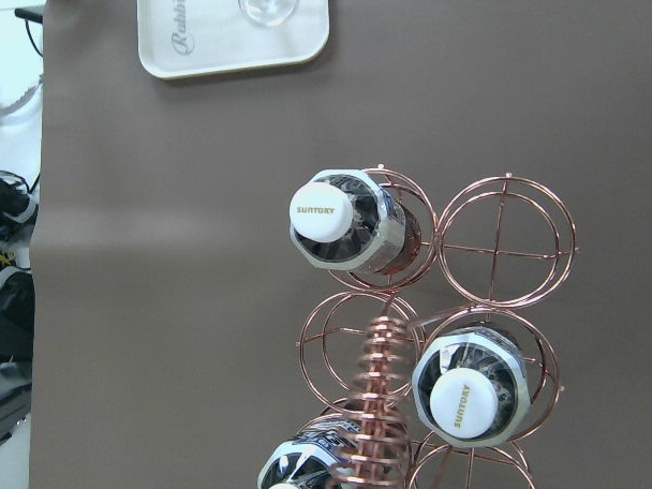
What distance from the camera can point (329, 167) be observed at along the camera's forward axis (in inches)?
20.59

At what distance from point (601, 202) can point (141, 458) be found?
55.5 cm

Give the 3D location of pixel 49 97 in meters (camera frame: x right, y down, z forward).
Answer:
(-0.320, -0.171, 0.576)

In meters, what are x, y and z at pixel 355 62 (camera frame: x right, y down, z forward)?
(0.030, -0.188, 0.518)

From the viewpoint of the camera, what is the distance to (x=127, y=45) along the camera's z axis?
0.560 metres

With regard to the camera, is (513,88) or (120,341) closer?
(513,88)

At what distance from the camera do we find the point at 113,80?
1.848 ft

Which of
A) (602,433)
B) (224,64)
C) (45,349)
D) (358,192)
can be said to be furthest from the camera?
(45,349)

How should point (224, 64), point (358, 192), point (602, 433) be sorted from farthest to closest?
1. point (224, 64)
2. point (602, 433)
3. point (358, 192)

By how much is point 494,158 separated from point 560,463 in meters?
0.305

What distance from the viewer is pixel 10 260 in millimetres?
614

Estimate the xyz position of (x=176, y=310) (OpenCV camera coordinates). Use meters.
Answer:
(-0.166, 0.073, 0.551)

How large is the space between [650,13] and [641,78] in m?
0.061

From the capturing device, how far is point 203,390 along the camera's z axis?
1.792 ft

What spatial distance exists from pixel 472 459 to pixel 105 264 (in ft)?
1.428

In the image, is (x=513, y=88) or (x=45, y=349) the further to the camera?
(x=45, y=349)

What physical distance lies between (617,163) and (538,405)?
24.5cm

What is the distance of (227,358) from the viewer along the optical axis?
54.2cm

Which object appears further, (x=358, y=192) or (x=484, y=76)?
(x=484, y=76)

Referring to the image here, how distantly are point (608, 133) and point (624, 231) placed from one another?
9.4 centimetres

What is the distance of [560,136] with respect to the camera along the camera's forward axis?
1.588ft

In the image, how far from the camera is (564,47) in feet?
1.584

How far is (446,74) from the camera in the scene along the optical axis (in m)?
0.502
